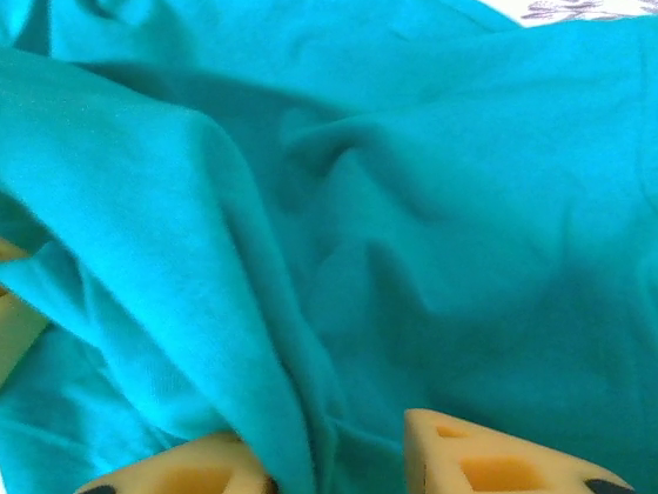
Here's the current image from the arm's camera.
<question>Camera-to-surface at 589,328 range in mm?</question>
<answer>140 mm</answer>
<question>Please tell me the depth of the surface at 598,164 as seen from the camera. Use mm.</question>
<answer>159 mm</answer>
<question>How far off is the surface at 570,353 from whoever took this picture in mm?</question>
<answer>139 mm</answer>
<question>Can you estimate how far the surface at 274,87 is from the surface at 626,120 in mm?</question>
<answer>136 mm</answer>
<question>Camera-to-surface at 626,120 range in mm?</question>
<answer>160 mm</answer>
<question>Tell me: the surface at 309,78 or the surface at 421,445, which is nearer the camera?</question>
<answer>the surface at 421,445</answer>
